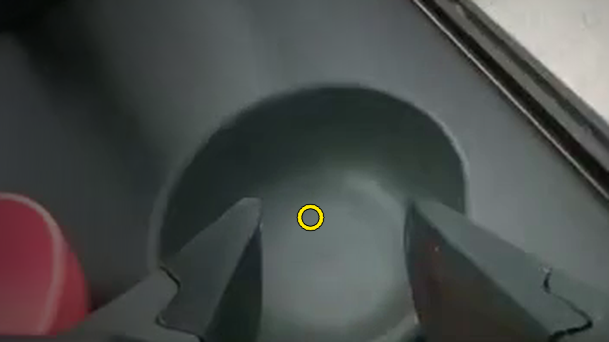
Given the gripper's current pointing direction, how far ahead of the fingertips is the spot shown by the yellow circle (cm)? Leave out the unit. 17.9
